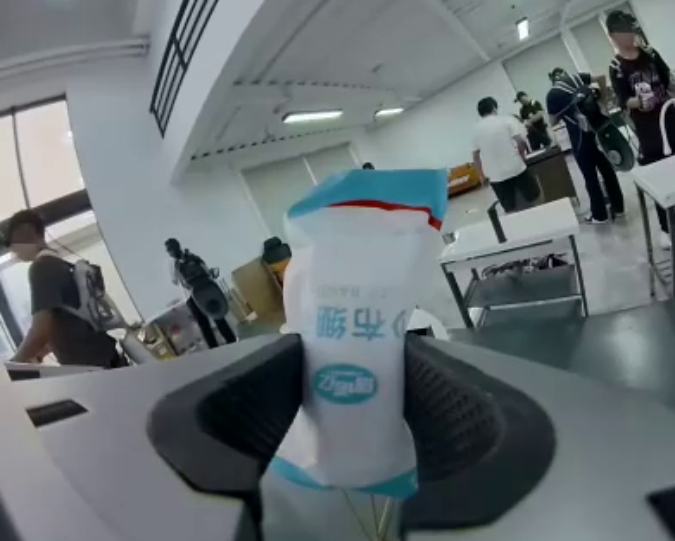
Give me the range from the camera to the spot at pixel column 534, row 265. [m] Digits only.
1.882
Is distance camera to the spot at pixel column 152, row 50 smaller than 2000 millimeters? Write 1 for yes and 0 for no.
0
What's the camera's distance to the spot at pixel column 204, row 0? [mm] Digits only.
1585
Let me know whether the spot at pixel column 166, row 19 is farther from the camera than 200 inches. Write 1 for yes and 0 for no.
0
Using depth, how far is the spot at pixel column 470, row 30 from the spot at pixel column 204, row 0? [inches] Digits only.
161.0
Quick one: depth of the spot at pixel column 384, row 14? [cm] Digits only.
203.4
